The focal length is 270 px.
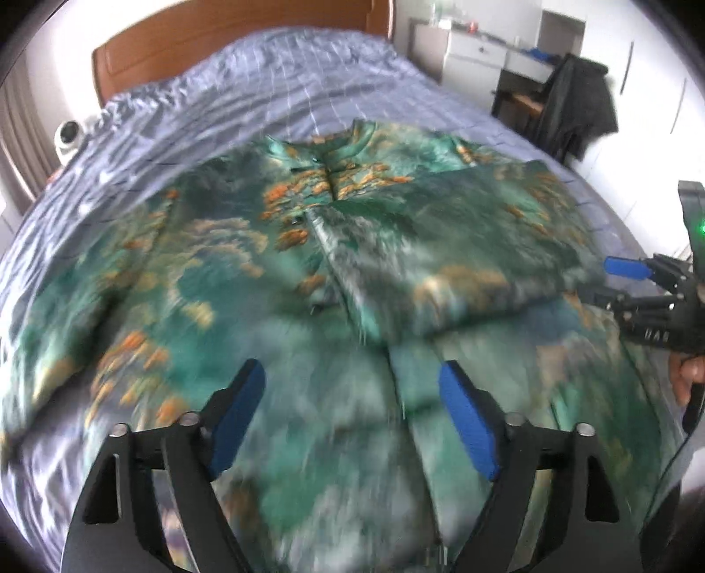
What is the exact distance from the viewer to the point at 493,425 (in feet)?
0.230

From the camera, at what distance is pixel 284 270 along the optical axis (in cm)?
21.7

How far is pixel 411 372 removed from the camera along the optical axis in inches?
6.58

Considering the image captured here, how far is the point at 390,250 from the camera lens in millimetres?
208

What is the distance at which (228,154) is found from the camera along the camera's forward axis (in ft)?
1.040

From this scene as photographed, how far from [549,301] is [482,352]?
0.314ft

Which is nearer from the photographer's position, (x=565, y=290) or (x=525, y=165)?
(x=565, y=290)

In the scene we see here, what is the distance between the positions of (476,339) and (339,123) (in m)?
0.440

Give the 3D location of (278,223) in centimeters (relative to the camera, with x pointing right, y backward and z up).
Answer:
(-6.9, -25.0, 6.6)

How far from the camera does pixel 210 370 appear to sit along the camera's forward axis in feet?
0.545

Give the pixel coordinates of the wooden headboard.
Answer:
(220, 39)

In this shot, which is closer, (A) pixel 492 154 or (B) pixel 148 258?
(B) pixel 148 258

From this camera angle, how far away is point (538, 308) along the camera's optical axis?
0.636 feet

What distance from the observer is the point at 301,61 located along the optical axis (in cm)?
79.0

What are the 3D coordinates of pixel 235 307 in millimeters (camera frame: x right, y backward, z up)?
(-87, -195, -11)

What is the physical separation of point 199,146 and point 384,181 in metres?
0.365

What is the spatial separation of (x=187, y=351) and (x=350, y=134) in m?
0.346

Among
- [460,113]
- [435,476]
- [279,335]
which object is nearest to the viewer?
[435,476]

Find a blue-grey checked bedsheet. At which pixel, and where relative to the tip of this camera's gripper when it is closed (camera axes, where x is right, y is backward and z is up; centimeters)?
[308, 88], offset (-11.7, -46.3, 59.8)
